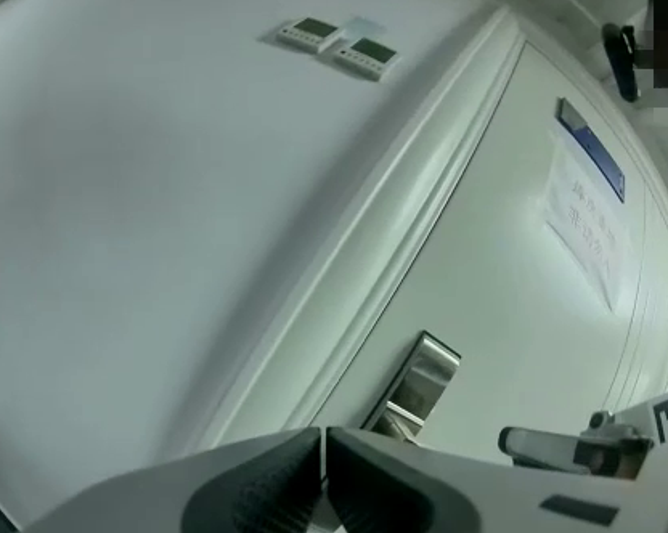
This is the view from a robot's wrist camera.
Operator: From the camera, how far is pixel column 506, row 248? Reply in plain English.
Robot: The z-distance from the camera to pixel column 506, row 248 is 13 inches.
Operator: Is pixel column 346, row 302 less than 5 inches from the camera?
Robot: nope
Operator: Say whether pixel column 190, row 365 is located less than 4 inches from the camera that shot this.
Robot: nope
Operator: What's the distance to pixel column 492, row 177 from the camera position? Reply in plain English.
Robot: From the viewpoint of this photo, pixel column 492, row 177 is 14 inches away.
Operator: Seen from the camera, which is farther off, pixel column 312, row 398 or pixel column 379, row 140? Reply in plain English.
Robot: Between pixel column 312, row 398 and pixel column 379, row 140, the one lying at greater depth is pixel column 379, row 140.
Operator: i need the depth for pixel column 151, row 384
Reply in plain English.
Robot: The z-distance from the camera to pixel column 151, row 384 is 10 inches.
